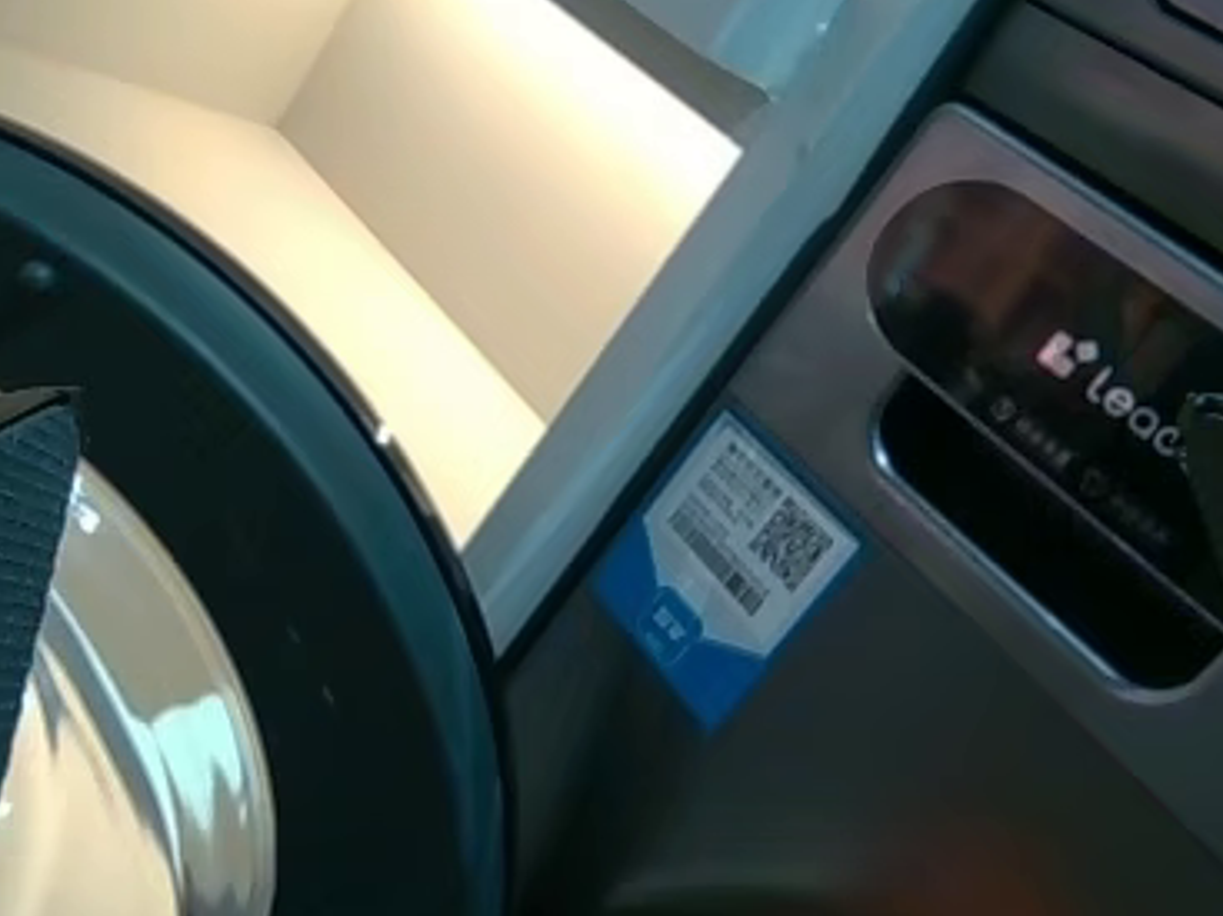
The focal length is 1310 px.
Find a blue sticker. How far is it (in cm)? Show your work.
Pixel: (734, 547)
Edges: (650, 654), (796, 476)
Span in pixels = √((796 − 650)² + (654 − 476)²) = 230 px
True span ≈ 7.1 cm
Distance = focal length × true span ÷ span in pixels = 1310 × 7.1 ÷ 230 = 40.4 cm
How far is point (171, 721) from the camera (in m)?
0.347
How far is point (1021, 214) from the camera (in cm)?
34.3
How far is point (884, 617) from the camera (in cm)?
34.8
